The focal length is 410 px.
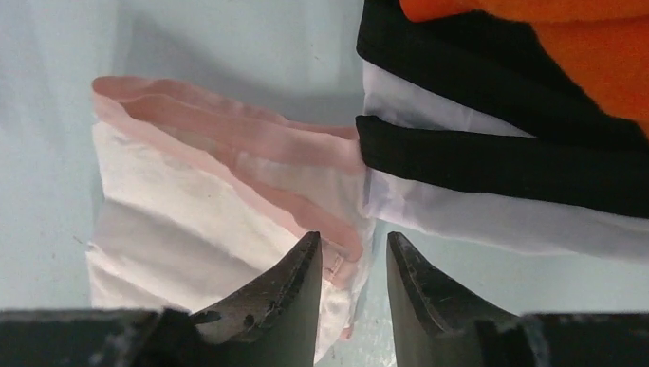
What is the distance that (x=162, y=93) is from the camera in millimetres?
187

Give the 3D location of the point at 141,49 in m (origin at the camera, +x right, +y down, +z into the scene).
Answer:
(-0.085, -0.062, 0.198)

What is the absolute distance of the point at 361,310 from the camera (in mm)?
201

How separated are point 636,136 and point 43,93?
0.276m

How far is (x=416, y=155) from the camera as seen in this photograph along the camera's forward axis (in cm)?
12.8

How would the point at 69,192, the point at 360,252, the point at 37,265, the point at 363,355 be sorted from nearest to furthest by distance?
the point at 360,252 < the point at 363,355 < the point at 69,192 < the point at 37,265

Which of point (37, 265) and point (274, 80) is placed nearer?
point (274, 80)

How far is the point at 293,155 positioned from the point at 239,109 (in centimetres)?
3.4

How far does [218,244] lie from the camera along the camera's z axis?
208mm

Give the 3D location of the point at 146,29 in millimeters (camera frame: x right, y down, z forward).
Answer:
(-81, -70, 193)

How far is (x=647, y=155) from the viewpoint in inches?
3.21

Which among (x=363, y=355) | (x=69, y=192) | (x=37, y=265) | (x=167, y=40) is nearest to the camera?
(x=167, y=40)

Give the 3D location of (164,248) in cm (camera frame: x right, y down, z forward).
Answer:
(-8.4, 3.5, 22.1)

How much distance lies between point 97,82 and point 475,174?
16.5 centimetres

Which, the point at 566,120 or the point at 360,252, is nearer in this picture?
the point at 566,120

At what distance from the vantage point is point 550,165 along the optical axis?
98 millimetres

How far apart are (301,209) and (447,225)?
0.205 feet

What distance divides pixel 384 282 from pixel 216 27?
0.442 ft

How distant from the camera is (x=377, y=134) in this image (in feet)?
0.462

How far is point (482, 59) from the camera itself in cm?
10.2

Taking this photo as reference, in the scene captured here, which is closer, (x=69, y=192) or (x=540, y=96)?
(x=540, y=96)

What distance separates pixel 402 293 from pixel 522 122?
0.179 feet

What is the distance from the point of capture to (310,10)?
6.18 inches
